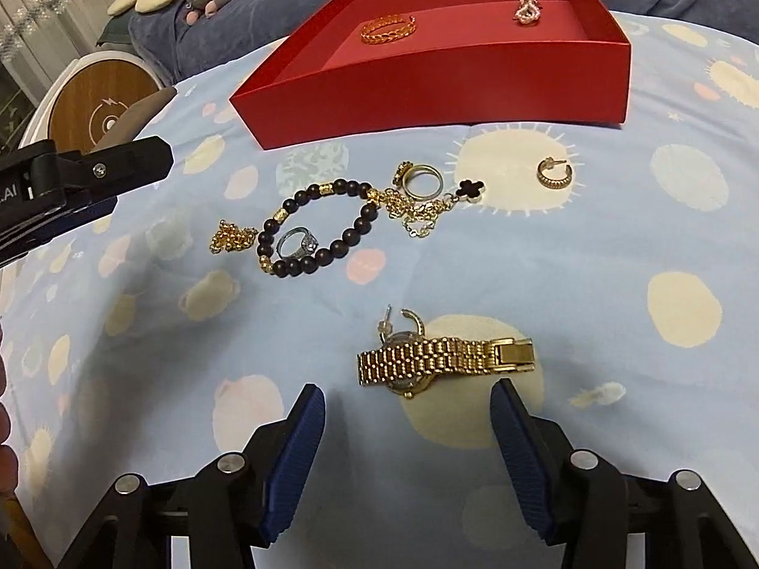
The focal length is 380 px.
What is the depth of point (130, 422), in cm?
15.8
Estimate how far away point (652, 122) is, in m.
0.165
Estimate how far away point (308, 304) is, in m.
0.164
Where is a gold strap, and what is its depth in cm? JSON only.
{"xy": [416, 358], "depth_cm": 12.8}
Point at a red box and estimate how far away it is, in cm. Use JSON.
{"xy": [470, 64], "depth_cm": 16.1}
